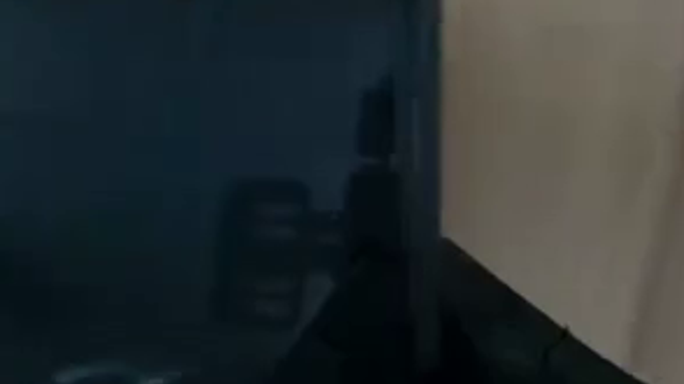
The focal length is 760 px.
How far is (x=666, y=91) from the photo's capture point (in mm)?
206

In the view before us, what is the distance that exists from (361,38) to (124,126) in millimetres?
73

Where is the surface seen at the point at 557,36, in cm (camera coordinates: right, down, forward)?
(6.0, -4.4, 20.8)

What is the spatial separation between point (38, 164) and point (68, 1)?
4.8cm

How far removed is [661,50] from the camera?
0.204 metres

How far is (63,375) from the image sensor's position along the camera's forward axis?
0.229m

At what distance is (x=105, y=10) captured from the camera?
0.213 m

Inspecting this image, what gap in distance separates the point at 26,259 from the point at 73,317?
0.022 metres

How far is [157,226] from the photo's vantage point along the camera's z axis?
0.219m

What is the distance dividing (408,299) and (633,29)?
15.1cm

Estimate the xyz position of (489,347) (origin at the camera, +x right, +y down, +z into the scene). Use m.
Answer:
(0.014, 0.015, 0.073)

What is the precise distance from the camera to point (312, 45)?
0.676 feet

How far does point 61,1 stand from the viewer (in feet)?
0.704

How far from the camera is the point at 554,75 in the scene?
0.210 m

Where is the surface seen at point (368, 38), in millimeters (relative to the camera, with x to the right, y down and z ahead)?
(7, -42, 204)

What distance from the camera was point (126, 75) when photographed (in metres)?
0.214

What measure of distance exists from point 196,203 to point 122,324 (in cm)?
4.3

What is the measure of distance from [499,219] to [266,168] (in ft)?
0.227
